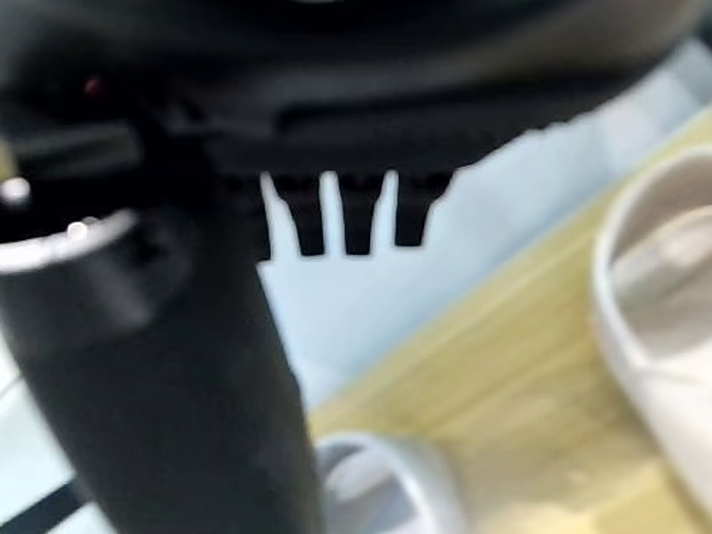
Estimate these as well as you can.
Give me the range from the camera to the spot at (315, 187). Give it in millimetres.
111 mm

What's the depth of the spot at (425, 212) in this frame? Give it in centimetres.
12.0 cm

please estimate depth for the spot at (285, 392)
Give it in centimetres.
7.9 cm

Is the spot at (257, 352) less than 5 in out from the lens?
yep

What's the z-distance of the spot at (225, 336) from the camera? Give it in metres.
0.066 m

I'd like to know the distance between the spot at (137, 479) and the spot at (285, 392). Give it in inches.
1.0 in

